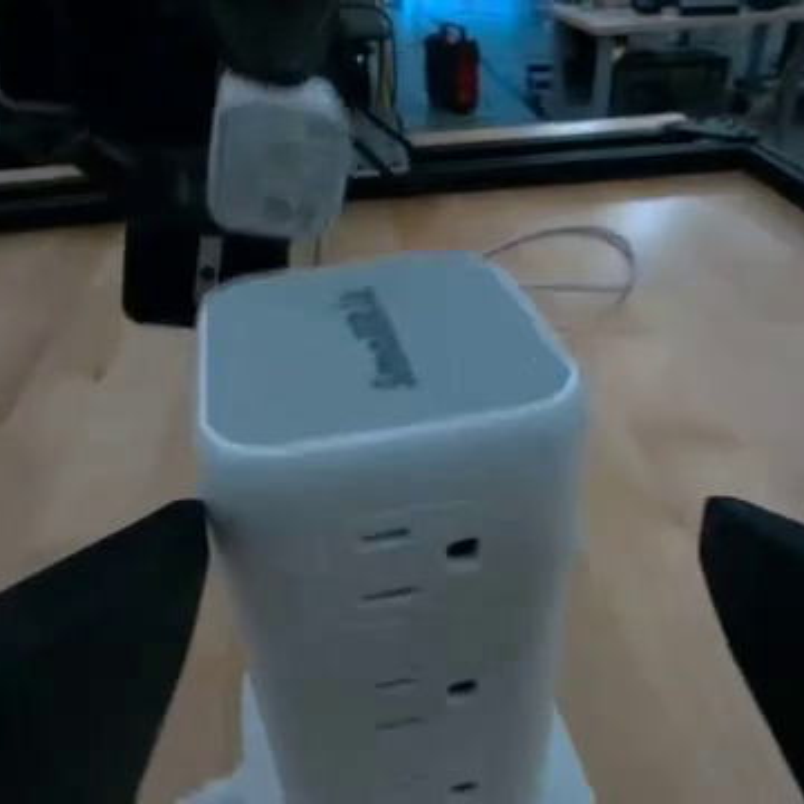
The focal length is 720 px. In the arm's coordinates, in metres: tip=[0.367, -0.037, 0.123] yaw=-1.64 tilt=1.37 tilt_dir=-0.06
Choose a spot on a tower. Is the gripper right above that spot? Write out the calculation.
Tower: at (387, 450)
Spot straight below the gripper: (452, 526)
Offset right in the image: about -0.008 m
Offset up in the image: about -0.008 m, ignoring height (the point only appears above the landing spot because of the viewpoint)
Image right, in the arm's axes = (cos(yaw), sin(yaw)) = (cos(-1.64), sin(-1.64)) = (-0.069, -0.998)
Image up, in the arm's axes = (-sin(yaw), cos(yaw)) = (0.998, -0.069)
Move = offset right * image right + offset up * image up = -0.008 * (-0.069, -0.998) + (-0.008) * (0.998, -0.069) = (-0.007, 0.009) m
New position = tip + move = (0.367, -0.037) + (-0.007, 0.009) = (0.360, -0.028) m
Length of the move = sqrt((-0.007)^2 + 0.009^2) = 0.011 m
Lined up (within 0.02 m)? 0.011 < 0.02, so yes
